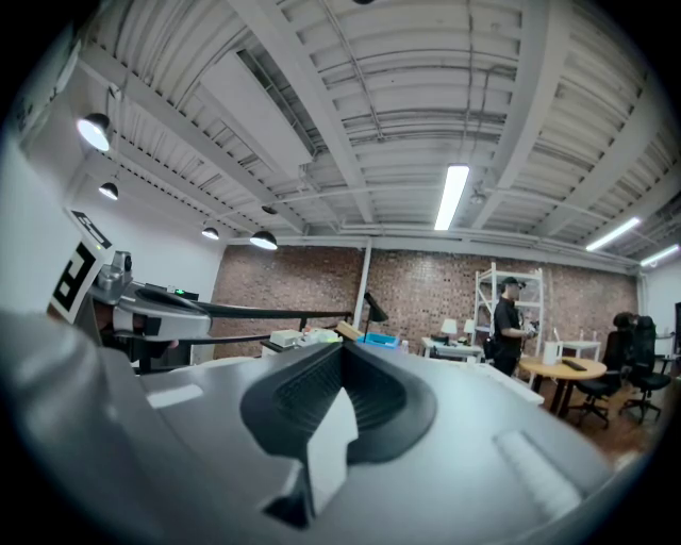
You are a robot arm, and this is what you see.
Looking at this photo, what's the depth of the spot at pixel column 256, row 281?
(a) 4.31m
(b) 2.83m
a
dist the spot at pixel column 319, row 238 to the spot at pixel column 404, row 248?
(a) 1.33m
(b) 1.92m
b
How far apart, point to point, are the spot at pixel column 256, row 281 and the spot at pixel column 460, row 216?
(a) 9.80m
(b) 5.17m
(c) 2.73m
b
